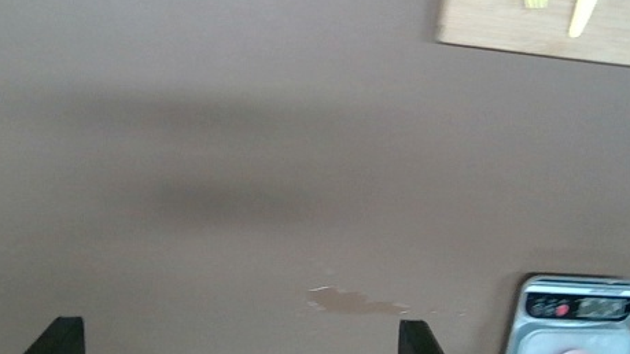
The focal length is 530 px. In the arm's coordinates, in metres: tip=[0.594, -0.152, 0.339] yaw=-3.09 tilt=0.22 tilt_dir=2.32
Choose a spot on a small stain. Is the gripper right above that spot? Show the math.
Small stain: at (330, 299)
Spot straight below the gripper: (213, 106)
Gap right in the image ≈ 0.112 m
Gap up in the image ≈ -0.213 m
Image right, in the arm's axes = (cos(yaw), sin(yaw)) = (cos(-3.09), sin(-3.09)) = (-0.999, -0.052)
Image up, in the arm's axes = (-sin(yaw), cos(yaw)) = (0.052, -0.999)
Move = gap right · image right + gap up · image up = 0.112 · (-0.999, -0.052) + (-0.213) · (0.052, -0.999) = (-0.123, 0.207) m
New position = tip + move = (0.594, -0.152) + (-0.123, 0.207) = (0.471, 0.055) m
Length of the move = √((-0.123)² + 0.207²) = 0.241 m
Lined up (within 0.02 m)? 0.241 ≥ 0.02, so no
